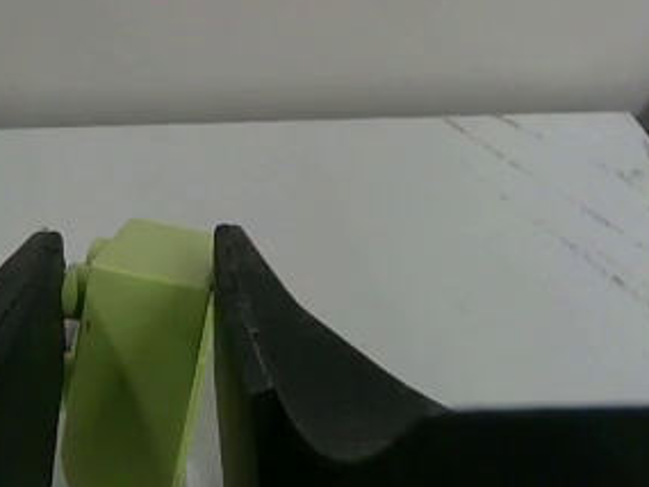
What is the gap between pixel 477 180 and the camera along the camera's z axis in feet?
1.623

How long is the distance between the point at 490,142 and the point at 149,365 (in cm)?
40.3

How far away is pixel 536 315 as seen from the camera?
44.3cm

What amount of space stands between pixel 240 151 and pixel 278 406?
383mm

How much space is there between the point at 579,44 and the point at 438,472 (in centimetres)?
53.0

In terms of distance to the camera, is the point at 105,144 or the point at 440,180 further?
the point at 440,180

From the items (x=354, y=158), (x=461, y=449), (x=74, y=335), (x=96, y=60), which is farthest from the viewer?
(x=354, y=158)

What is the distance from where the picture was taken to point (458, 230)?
465mm

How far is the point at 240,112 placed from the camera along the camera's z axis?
48.6 centimetres

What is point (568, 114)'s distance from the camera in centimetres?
55.9

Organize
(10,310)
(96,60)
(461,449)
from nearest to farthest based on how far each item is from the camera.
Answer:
1. (461,449)
2. (10,310)
3. (96,60)

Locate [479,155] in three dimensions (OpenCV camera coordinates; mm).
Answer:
(83, -49, 509)

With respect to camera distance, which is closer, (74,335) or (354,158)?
(74,335)

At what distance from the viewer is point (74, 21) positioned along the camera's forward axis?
1.322 ft

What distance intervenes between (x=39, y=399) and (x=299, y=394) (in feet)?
0.137

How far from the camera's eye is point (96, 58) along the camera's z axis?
425mm

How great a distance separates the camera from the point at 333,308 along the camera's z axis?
1.342 feet

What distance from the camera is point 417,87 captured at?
51.8 cm

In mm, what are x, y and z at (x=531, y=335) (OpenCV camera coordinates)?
(91, 40, 434)

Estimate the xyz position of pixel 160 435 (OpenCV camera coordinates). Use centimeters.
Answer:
(-2.6, 3.0, 14.6)

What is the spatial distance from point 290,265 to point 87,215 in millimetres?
95

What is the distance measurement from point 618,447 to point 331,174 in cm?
42.9
